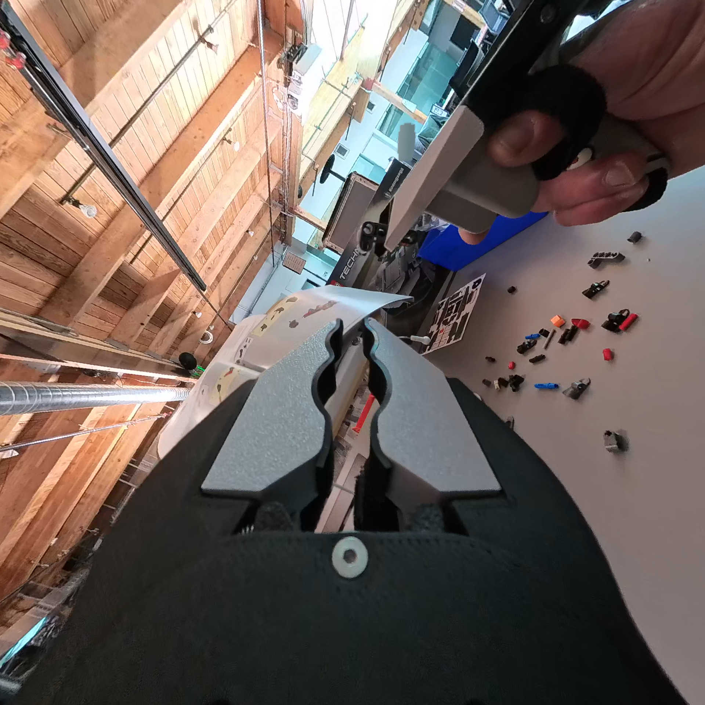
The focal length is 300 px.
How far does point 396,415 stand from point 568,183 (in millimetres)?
176

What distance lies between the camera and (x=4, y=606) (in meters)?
4.74

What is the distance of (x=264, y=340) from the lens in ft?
1.46

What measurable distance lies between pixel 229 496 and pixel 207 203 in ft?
18.62

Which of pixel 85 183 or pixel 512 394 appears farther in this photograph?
pixel 85 183

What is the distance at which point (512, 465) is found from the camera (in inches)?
2.69

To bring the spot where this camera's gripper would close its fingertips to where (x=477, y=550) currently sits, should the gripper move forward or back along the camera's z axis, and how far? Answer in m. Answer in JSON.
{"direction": "back", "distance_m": 0.102}

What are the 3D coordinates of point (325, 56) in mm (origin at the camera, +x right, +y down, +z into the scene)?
(-356, -3957, 3952)

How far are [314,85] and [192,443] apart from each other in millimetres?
5450

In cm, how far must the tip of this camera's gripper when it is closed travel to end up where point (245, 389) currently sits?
7.4

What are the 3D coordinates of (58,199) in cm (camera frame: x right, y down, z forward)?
(-254.3, -132.2, 255.6)

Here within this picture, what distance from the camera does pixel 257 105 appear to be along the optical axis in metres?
4.58

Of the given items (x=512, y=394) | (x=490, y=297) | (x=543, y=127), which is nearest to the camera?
(x=543, y=127)

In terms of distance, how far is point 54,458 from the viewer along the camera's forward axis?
3802 mm

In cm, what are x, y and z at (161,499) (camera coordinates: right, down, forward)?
(-4.0, 3.1, 6.2)

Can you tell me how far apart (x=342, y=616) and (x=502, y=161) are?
171 mm

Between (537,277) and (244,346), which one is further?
(244,346)

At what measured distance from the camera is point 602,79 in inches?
4.96

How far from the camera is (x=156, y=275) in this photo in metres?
4.37

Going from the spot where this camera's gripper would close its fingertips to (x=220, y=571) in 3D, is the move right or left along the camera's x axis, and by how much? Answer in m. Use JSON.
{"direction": "left", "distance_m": 0.021}

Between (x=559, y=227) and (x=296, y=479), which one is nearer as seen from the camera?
(x=296, y=479)

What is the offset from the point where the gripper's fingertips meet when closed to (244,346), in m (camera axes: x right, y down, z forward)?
(-0.169, 0.005, 0.312)

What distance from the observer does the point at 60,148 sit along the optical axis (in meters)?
2.09

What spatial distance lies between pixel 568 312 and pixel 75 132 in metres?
2.98

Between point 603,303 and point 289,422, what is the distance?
0.34 metres

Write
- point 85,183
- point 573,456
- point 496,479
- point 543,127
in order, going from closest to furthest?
point 496,479, point 543,127, point 573,456, point 85,183

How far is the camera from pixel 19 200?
2285mm
